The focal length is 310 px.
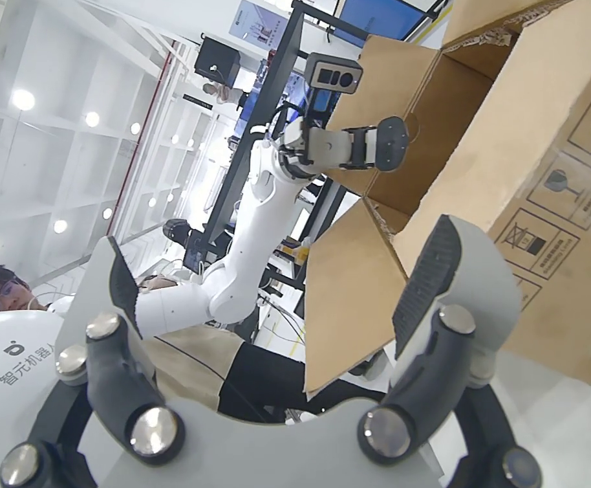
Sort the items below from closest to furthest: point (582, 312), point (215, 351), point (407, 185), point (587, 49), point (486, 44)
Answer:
point (587, 49) < point (582, 312) < point (486, 44) < point (407, 185) < point (215, 351)

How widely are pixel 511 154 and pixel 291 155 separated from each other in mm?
263

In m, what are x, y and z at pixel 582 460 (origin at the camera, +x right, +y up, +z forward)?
(0.220, -0.167, 0.243)

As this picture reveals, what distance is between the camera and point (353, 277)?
34.0 centimetres

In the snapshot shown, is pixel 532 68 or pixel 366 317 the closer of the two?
pixel 532 68

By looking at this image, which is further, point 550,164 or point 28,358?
point 28,358

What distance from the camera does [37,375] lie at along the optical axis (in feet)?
1.15

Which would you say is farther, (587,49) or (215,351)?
(215,351)

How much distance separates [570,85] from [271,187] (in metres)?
0.40

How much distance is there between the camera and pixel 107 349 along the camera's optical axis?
0.08 meters

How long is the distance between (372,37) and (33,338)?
61.6cm

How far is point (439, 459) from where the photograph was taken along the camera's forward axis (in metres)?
0.40

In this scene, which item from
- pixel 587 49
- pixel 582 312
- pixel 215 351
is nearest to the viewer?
pixel 587 49

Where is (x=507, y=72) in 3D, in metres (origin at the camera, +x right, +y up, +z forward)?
(0.172, 0.136, 0.232)

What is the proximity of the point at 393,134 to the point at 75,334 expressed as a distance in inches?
12.77

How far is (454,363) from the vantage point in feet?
0.24

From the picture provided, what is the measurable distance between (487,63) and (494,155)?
0.23 metres

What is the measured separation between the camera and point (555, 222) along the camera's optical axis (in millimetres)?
188

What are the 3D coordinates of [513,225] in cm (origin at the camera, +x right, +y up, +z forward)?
(13.4, 1.0, 19.1)

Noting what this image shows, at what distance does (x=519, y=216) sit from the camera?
0.19 m

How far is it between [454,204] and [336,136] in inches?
6.62

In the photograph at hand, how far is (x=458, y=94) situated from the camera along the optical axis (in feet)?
1.34

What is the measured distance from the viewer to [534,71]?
20.0cm
